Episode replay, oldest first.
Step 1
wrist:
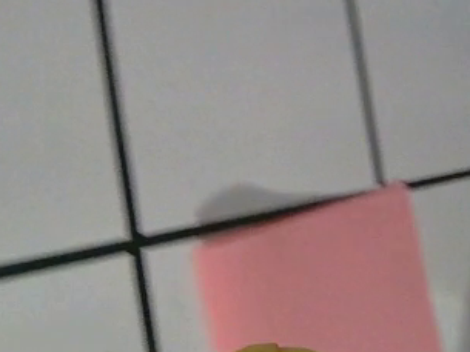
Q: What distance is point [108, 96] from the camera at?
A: 16.9 centimetres
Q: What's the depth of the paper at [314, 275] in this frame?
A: 20.3 centimetres
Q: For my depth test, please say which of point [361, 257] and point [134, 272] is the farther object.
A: point [361, 257]
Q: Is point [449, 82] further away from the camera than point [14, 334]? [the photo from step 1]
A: yes
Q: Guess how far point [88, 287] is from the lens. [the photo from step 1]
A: 16.1 centimetres
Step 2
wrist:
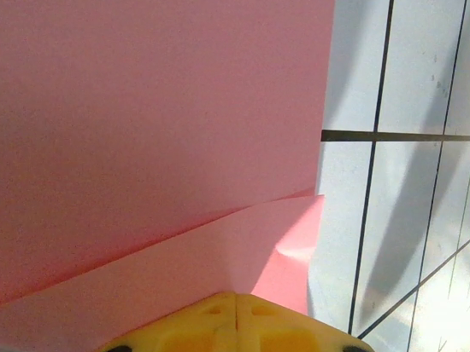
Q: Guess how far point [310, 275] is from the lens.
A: 12.3 centimetres
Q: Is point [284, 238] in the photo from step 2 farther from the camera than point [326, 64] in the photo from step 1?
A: no
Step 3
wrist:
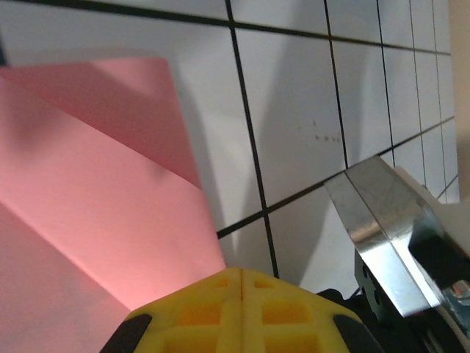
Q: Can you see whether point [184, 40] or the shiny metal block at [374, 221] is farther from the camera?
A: point [184, 40]
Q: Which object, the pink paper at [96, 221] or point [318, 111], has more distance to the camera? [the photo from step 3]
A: point [318, 111]
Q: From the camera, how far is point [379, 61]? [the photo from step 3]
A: 27.2 centimetres
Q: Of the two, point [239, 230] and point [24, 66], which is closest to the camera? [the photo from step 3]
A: point [24, 66]
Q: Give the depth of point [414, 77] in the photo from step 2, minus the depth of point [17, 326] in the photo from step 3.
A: 7.6 centimetres
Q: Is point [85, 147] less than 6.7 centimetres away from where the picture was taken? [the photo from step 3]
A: no
